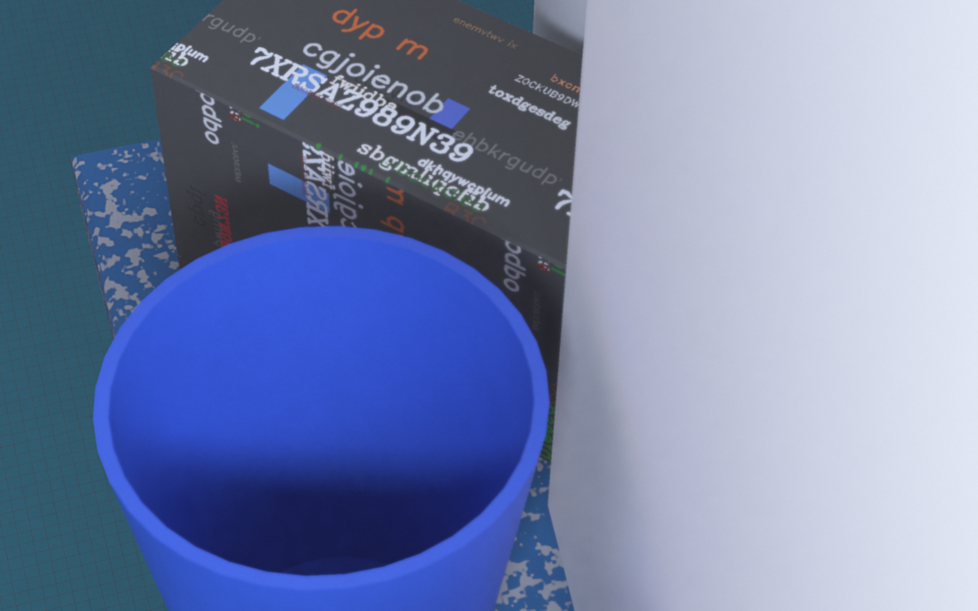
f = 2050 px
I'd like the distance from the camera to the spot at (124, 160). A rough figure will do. 24 inches
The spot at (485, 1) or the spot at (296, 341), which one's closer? The spot at (296, 341)
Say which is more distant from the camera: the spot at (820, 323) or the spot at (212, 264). The spot at (212, 264)
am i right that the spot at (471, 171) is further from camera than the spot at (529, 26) No
